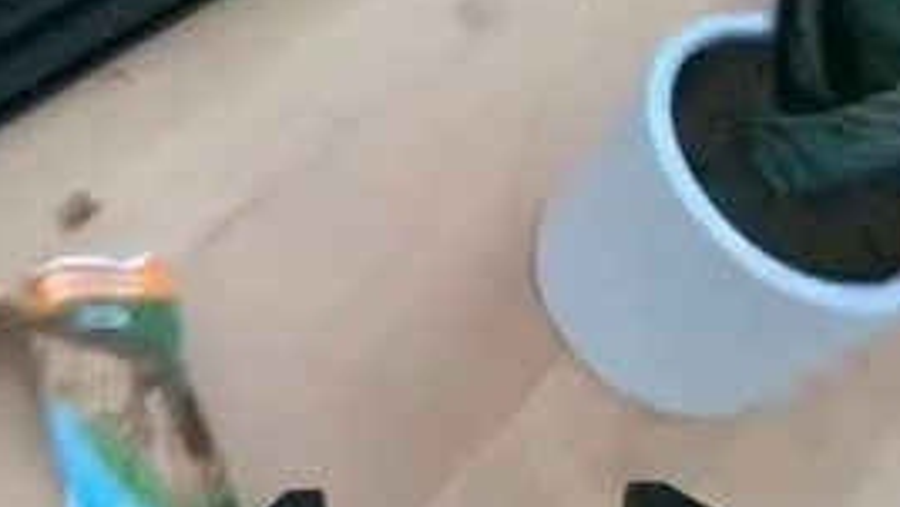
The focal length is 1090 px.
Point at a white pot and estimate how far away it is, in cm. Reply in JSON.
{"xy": [690, 317], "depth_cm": 28.4}
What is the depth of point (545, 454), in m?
0.303
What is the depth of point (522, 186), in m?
0.343
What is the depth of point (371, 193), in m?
0.327
